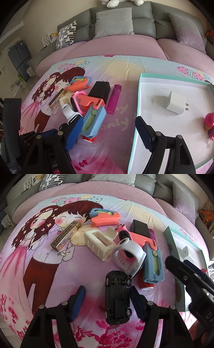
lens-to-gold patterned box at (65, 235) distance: 13.9 centimeters
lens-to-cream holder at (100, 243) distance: 11.9 centimeters
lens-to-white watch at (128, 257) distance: 11.9 centimeters
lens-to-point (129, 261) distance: 11.8 centimeters
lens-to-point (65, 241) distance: 14.4 centimeters
